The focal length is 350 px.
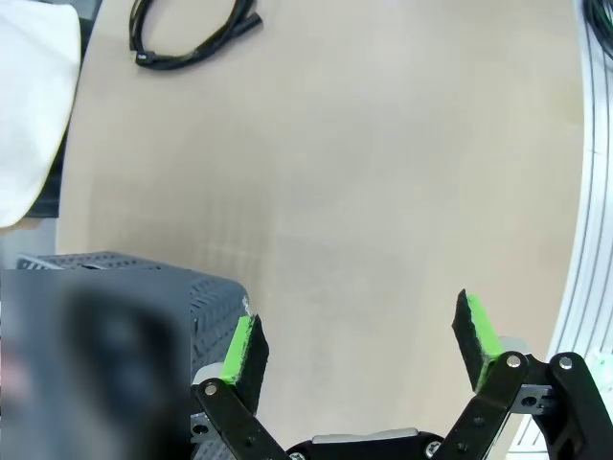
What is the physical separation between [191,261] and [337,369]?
18.2 cm

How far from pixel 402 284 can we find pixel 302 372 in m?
0.131

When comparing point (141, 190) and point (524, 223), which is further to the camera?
point (141, 190)

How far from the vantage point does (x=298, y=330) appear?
32.3cm

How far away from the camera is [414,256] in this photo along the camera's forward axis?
0.296 meters

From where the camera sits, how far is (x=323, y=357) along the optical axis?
0.320m

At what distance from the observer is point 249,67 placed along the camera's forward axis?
31.4cm

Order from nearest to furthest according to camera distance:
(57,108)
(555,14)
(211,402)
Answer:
(211,402) → (555,14) → (57,108)

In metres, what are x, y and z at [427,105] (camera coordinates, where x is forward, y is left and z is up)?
(0.283, -0.107, 0.115)

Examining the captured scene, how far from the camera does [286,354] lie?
12.91 inches

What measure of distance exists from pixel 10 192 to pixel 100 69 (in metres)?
0.209

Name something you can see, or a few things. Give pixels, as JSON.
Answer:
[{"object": "cable", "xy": [174, 62]}]

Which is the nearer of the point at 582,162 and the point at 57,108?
the point at 582,162

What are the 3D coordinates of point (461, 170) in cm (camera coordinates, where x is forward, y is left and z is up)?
(28.1, -13.5, 5.7)

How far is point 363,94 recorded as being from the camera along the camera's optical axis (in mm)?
294

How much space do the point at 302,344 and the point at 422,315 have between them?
4.60 inches

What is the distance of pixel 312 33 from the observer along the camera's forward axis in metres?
0.298

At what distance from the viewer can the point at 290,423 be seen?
333 millimetres
